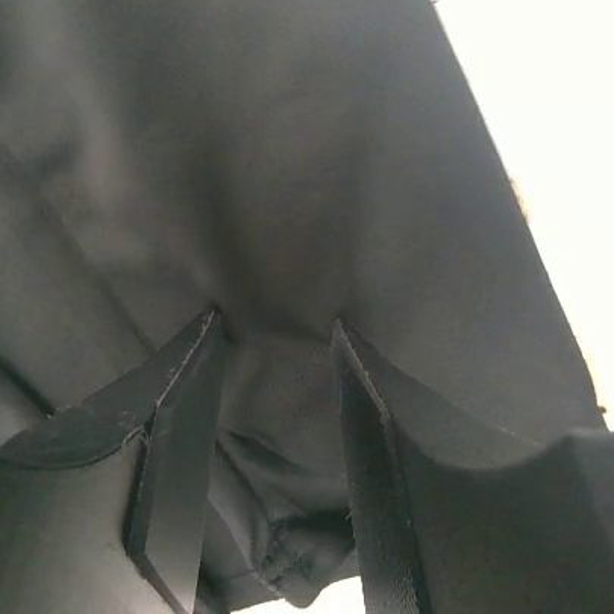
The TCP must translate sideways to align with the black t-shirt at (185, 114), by 0.7 inches to the left.
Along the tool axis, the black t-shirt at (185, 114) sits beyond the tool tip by 0.9 inches.
